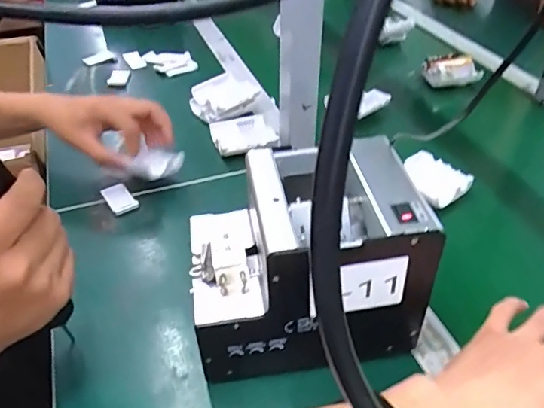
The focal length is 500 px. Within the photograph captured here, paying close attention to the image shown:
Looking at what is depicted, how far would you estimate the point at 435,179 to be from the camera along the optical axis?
59.0cm

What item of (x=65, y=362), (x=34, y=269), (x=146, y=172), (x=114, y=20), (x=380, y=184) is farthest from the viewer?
(x=114, y=20)

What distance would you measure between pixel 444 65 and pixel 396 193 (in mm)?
510

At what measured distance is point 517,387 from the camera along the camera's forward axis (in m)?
0.328

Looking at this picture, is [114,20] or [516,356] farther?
[114,20]

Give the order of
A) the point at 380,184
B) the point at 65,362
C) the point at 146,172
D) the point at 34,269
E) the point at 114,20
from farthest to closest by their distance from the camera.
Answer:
1. the point at 114,20
2. the point at 146,172
3. the point at 65,362
4. the point at 380,184
5. the point at 34,269

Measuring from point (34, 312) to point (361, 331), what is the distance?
240 millimetres

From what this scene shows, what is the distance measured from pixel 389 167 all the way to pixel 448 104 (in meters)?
0.497

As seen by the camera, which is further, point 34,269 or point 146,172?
point 146,172

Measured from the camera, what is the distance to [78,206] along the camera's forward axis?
1.912 feet

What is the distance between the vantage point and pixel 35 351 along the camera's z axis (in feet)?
1.741

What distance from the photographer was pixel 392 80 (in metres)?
0.876

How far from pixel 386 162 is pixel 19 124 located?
0.446 m

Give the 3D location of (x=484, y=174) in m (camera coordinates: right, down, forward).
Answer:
(0.385, -0.054, 0.900)

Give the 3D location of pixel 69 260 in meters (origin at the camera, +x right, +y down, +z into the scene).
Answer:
(-0.149, 0.041, 0.365)

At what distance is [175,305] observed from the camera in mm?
470

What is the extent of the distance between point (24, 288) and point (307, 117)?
40.5 centimetres

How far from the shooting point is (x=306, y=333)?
0.384 meters

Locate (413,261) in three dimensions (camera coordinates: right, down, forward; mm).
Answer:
(100, 41, 351)

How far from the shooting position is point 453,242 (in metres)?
0.907

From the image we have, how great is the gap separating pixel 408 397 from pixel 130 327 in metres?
0.258

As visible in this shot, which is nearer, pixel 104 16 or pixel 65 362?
pixel 65 362

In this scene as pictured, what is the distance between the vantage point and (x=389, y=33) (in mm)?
895
